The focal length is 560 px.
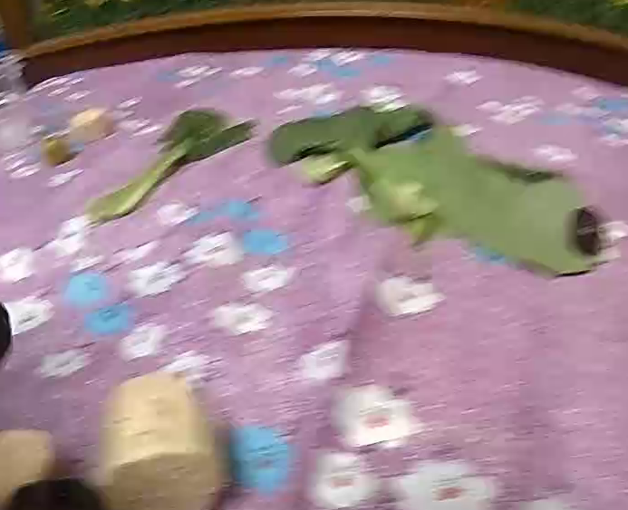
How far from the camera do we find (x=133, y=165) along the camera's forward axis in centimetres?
35.7

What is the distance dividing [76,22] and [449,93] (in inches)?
46.15

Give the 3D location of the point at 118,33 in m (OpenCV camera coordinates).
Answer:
(-0.428, -0.559, 1.216)

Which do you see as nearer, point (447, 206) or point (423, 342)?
point (423, 342)

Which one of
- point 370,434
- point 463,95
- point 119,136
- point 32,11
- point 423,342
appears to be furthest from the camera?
point 32,11

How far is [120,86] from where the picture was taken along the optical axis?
0.561 meters

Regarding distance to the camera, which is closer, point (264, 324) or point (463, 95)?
point (264, 324)

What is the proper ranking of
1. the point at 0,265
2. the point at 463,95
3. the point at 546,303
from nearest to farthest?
the point at 546,303, the point at 0,265, the point at 463,95

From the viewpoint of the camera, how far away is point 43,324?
21.7cm

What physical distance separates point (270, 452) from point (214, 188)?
18.9 cm

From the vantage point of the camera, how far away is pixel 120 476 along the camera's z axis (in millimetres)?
123

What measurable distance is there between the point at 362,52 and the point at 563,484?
506 mm

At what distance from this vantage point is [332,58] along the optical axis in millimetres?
553

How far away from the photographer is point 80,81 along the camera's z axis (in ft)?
1.984

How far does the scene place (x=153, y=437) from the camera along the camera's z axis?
126mm

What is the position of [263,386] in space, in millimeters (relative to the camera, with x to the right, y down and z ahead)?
(-17, 43, 179)

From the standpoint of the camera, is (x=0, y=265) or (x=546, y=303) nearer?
(x=546, y=303)

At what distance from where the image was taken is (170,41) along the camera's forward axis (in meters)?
1.221

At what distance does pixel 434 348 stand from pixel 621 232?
15.8cm

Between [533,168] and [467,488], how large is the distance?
0.807 ft

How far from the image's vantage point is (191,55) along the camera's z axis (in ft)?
2.050

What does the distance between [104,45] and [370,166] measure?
3.874 feet

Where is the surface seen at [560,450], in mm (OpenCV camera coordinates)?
(80, 55, 156)
